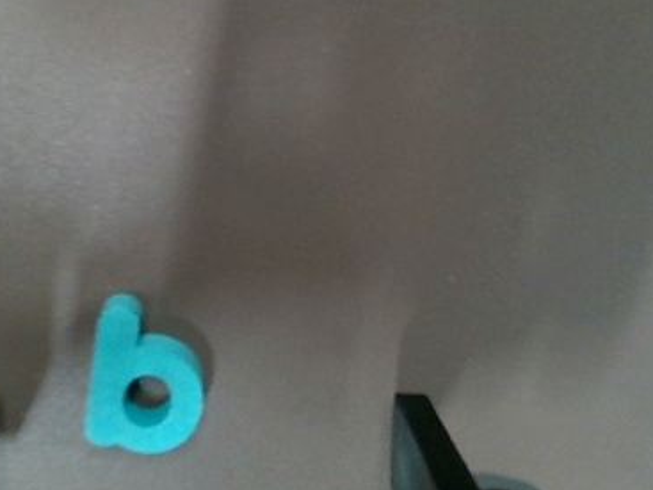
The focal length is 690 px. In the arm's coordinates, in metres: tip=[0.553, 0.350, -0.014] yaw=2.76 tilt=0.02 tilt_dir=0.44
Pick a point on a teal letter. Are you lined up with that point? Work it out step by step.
Teal letter: at (132, 355)
Spot straight below the gripper: (195, 408)
Gap right in the picture ≈ -0.011 m
Gap up in the picture ≈ 0.020 m
Picture right, in the arm's axes = (cos(yaw), sin(yaw)) = (cos(2.76), sin(2.76)) = (-0.928, 0.372)
Picture up, in the arm's axes = (-sin(yaw), cos(yaw)) = (-0.372, -0.928)
Move = gap right * picture right + gap up * picture up = -0.011 * (-0.928, 0.372) + 0.020 * (-0.372, -0.928) = (0.003, -0.023) m
Target = tip + move = (0.553, 0.350) + (0.003, -0.023) = (0.556, 0.327) m
Distance to move = sqrt(0.003^2 + (-0.023)^2) = 0.023 m
Lined up (within 0.02 m)? 0.023 >= 0.02, so no
